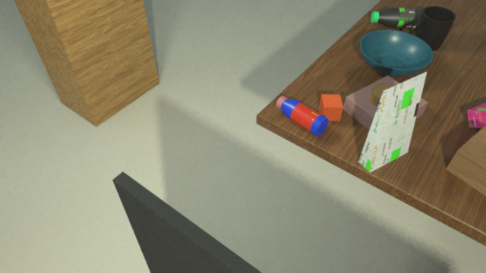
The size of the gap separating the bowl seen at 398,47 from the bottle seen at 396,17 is 85 mm.
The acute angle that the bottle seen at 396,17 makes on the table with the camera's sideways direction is 3 degrees.
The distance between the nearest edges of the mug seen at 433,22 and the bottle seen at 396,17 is 17 mm.
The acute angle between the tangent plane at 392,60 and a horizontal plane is 1 degree.
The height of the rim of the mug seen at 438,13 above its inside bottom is 83 mm.
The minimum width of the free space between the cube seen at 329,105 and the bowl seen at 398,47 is 140 mm.
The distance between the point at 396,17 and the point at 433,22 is 117 mm.
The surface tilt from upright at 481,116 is 0 degrees.
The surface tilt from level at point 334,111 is 88 degrees.
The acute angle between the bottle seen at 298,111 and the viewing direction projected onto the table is 46 degrees.
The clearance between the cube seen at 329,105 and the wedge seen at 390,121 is 107 mm.
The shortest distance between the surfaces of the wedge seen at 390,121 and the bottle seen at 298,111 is 96 mm.
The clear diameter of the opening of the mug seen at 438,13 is 72 mm.
